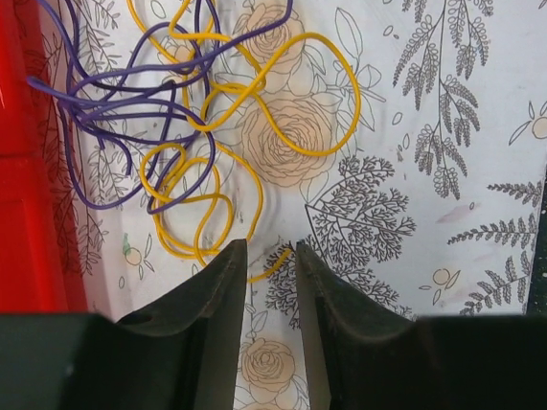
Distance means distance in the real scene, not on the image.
* **distance the point at (366, 117) to the point at (141, 45):** 9.9 cm
* **camera range to the point at (272, 163):** 16.1 cm
* **the point at (366, 117) depth from viewpoint:** 15.5 cm
